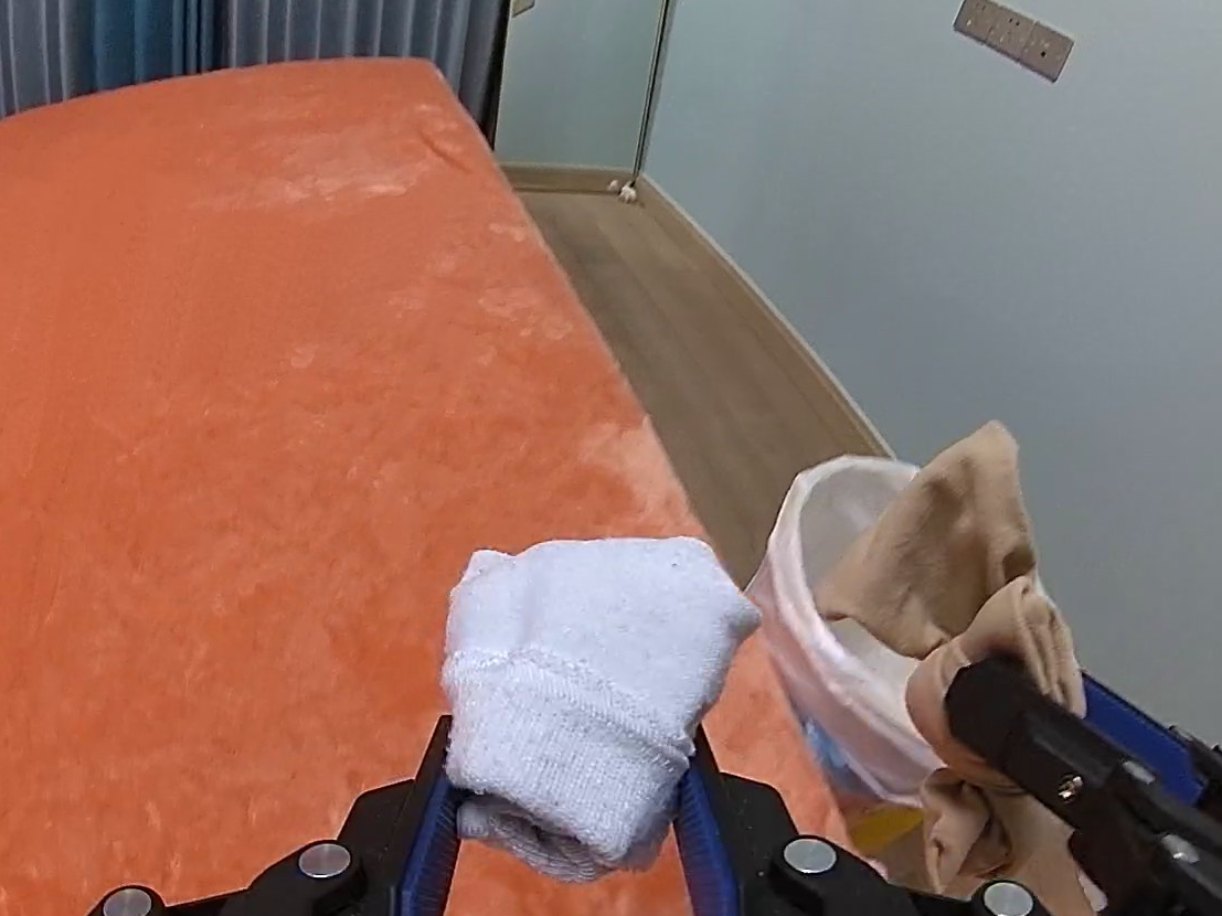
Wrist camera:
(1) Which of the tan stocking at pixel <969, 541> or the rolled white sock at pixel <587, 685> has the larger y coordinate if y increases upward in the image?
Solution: The tan stocking.
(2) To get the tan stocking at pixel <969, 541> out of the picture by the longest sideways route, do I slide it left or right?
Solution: Left.
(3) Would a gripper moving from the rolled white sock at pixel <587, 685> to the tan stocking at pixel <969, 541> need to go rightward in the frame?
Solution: Yes.
